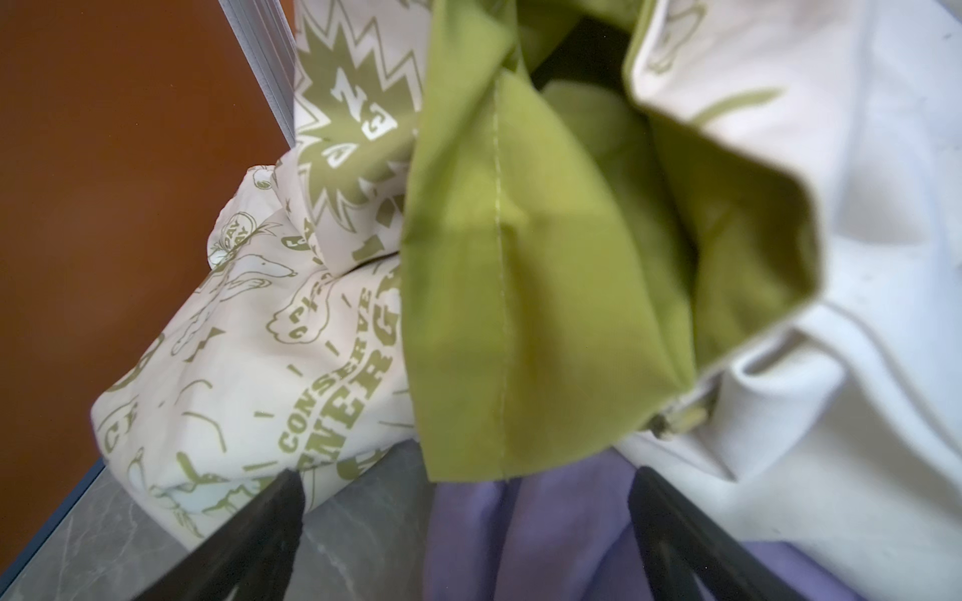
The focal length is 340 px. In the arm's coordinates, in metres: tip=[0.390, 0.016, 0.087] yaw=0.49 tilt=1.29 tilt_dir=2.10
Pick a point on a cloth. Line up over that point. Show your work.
Cloth: at (536, 537)
Spot straight below the gripper: (486, 541)
Offset right in the picture ≈ 0.018 m
Offset up in the picture ≈ -0.002 m
Picture right, in the arm's axes = (cos(yaw), sin(yaw)) = (cos(0.49), sin(0.49)) = (0.882, 0.471)
Picture up, in the arm's axes = (-sin(yaw), cos(yaw)) = (-0.471, 0.882)
Move = offset right × picture right + offset up × picture up = 0.018 × (0.882, 0.471) + (-0.002) × (-0.471, 0.882) = (0.017, 0.007) m
Goal = tip + move = (0.390, 0.016) + (0.017, 0.007) = (0.407, 0.023) m
Distance to move = √(0.017² + 0.007²) = 0.018 m
Lined up already (within 0.02 m)? 0.018 < 0.02, so yes
